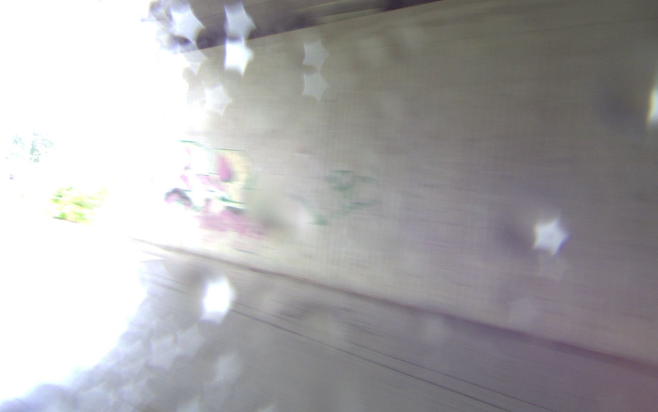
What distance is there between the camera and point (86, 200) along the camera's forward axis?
12439 millimetres

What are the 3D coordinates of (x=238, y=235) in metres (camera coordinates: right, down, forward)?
(-1.62, 0.50, 7.94)

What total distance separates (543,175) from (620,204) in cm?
87

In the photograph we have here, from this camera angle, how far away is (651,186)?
4.72 meters

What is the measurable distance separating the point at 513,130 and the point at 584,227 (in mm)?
1398

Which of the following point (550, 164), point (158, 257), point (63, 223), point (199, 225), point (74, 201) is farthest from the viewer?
point (74, 201)

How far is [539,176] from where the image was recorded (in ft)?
17.5

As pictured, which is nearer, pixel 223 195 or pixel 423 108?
pixel 423 108

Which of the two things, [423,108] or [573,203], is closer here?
[573,203]

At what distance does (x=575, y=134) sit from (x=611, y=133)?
14.5 inches

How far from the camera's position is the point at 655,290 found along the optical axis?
4.63m

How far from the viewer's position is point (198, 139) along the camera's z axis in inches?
340

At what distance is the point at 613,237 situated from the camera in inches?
192

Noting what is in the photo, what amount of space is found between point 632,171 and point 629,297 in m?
1.34

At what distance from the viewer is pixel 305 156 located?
7.18 meters

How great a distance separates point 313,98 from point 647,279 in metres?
5.12

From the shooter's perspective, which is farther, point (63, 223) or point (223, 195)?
point (63, 223)

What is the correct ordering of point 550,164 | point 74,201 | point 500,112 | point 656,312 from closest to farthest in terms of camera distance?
point 656,312 → point 550,164 → point 500,112 → point 74,201

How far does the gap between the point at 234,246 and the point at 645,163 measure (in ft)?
20.3

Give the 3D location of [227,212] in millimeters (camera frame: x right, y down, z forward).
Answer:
(-1848, 110, 8073)

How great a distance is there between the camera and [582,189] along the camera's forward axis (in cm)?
504

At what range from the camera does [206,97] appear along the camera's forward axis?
8551mm

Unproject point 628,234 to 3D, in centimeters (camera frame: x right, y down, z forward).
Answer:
(331, 31, 478)
